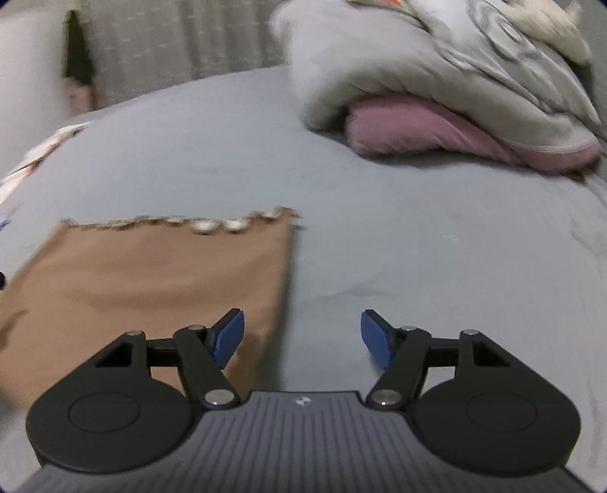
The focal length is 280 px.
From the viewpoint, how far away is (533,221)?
250 mm

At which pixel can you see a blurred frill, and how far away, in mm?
(182, 222), 266 mm

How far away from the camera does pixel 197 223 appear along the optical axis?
0.270 metres

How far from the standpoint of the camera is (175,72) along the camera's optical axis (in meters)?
1.775

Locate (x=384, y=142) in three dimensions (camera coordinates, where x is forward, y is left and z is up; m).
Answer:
(0.341, -0.102, 0.138)

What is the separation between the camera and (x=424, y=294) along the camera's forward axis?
0.666ft

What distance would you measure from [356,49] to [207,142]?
0.984ft

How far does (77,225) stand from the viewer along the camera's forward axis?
0.303 meters

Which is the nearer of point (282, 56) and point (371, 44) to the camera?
point (371, 44)

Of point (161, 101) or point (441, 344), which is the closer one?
point (441, 344)

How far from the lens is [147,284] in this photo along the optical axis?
0.223m

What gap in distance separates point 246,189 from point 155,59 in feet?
7.502

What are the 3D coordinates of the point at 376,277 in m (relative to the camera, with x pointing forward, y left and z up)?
(0.220, -0.056, -0.023)

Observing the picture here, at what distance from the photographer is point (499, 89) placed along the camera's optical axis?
27.1 centimetres

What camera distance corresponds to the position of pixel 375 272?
0.224 meters

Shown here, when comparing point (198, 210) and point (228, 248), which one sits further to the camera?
point (198, 210)

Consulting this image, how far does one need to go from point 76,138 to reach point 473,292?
51.23 inches

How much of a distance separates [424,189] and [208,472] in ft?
1.078
